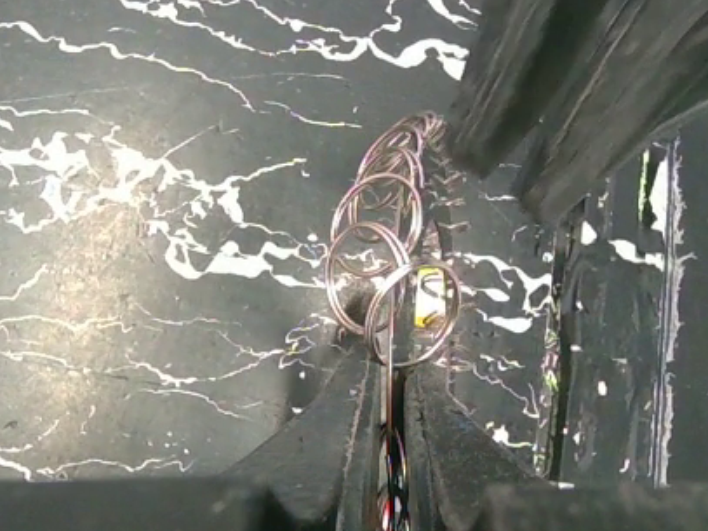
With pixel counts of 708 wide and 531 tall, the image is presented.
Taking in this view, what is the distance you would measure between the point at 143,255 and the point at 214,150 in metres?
0.066

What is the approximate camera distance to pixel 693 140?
45.1 cm

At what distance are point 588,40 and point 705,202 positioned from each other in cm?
39.2

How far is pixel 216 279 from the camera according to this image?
345mm

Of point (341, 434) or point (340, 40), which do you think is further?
point (340, 40)

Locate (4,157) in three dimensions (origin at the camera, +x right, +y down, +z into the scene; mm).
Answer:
(-164, -51, 331)

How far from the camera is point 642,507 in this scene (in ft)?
0.104

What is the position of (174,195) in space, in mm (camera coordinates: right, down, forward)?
(-89, -35, 349)

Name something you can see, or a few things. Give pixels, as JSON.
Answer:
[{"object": "keyring", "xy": [376, 215]}]

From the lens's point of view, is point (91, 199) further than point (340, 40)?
No

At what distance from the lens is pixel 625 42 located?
3.88 inches

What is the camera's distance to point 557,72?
11.1cm

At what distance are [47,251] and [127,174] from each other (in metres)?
0.053

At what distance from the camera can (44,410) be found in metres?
0.312

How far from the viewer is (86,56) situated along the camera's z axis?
1.154ft

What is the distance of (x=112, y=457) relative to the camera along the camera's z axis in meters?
0.316

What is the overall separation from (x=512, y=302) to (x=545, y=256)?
37 mm

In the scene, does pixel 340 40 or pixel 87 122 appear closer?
pixel 87 122
